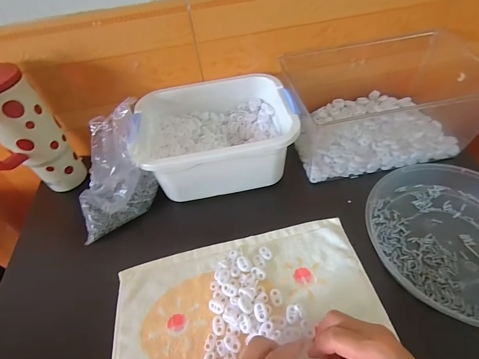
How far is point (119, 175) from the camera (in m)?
0.382
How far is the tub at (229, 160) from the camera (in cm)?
48.3
